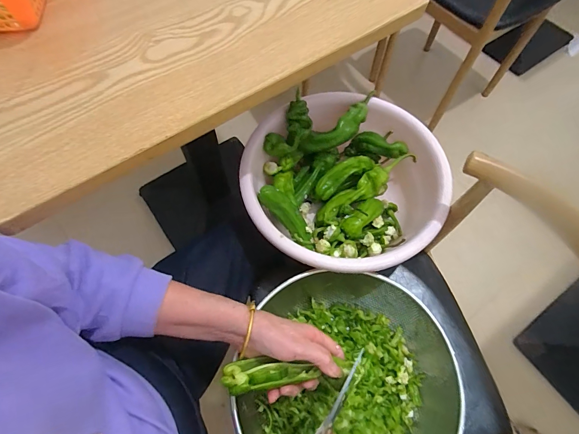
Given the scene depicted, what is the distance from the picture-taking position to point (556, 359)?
0.843 m

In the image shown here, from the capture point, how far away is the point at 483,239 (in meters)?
1.022

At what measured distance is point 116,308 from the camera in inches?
13.27

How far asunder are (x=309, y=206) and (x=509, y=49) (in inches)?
38.34

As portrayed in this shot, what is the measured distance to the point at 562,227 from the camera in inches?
15.00

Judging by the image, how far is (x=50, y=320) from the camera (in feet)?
0.916

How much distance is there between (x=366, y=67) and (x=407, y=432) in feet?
4.173

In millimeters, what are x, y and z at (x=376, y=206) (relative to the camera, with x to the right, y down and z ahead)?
(154, -20, 593)

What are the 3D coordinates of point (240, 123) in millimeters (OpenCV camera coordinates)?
(-75, -143, 509)

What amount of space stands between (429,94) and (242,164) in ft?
4.390

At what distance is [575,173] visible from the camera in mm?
1415

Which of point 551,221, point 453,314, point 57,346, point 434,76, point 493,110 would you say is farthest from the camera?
point 434,76

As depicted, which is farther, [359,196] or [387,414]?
[359,196]

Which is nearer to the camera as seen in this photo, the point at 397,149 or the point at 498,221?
the point at 397,149

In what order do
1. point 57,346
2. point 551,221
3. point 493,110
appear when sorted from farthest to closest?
point 493,110 > point 551,221 > point 57,346

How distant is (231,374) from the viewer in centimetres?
34.8

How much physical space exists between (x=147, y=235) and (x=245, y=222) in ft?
0.526

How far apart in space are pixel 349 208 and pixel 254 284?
215mm

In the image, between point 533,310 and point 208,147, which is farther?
point 533,310

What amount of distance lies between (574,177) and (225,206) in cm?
158.3

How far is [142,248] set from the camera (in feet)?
1.786

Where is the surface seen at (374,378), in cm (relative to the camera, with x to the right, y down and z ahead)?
(12.4, 23.6, 48.6)

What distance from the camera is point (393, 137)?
2.036 feet
